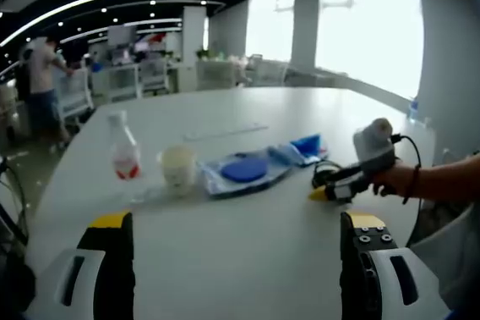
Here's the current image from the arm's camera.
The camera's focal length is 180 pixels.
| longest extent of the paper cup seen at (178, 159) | 9.0 cm. |
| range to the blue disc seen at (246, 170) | 39.2 cm. |
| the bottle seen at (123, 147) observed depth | 24.7 cm. |
